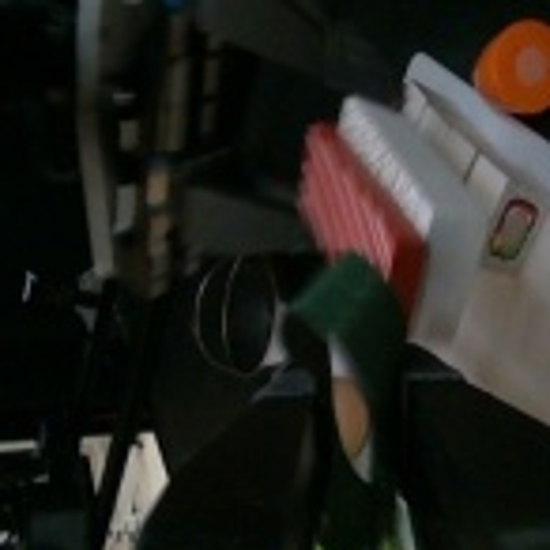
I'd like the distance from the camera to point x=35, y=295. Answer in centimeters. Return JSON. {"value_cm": 86.5}
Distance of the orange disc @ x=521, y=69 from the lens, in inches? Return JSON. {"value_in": 11.4}
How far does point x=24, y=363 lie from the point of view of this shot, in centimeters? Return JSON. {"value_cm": 90.5}
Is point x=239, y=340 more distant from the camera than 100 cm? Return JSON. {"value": false}
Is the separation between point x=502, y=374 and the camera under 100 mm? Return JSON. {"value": false}
